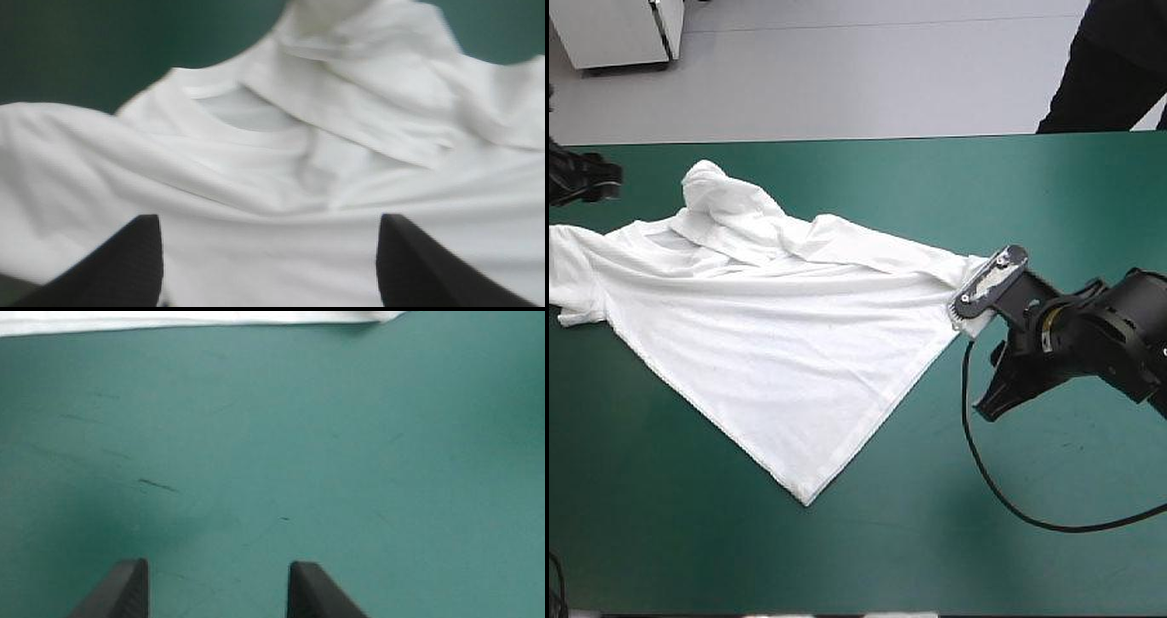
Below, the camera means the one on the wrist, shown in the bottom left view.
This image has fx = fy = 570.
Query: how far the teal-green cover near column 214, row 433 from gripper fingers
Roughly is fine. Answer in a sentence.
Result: From the end effector fingertips to the teal-green cover near column 214, row 433 it is 0.20 metres.
